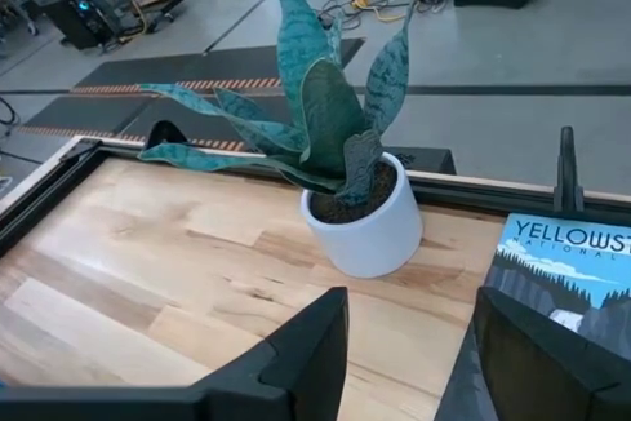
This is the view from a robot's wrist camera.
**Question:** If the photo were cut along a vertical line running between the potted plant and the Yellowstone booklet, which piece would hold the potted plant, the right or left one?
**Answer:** Left

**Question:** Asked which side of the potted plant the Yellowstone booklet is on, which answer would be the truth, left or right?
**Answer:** Right

